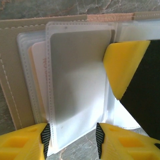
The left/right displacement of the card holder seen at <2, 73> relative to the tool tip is 3.9 centimeters to the left.
